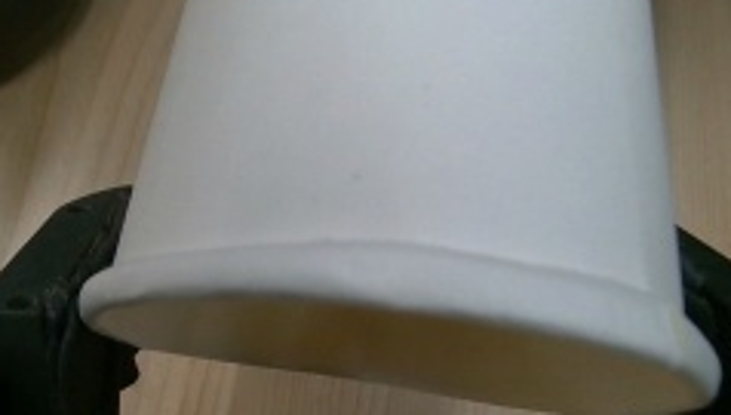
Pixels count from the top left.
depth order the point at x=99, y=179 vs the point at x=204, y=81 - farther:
point at x=99, y=179
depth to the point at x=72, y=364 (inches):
2.8
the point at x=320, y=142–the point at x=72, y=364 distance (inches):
1.5
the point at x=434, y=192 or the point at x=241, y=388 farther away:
point at x=241, y=388
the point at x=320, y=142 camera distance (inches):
2.4
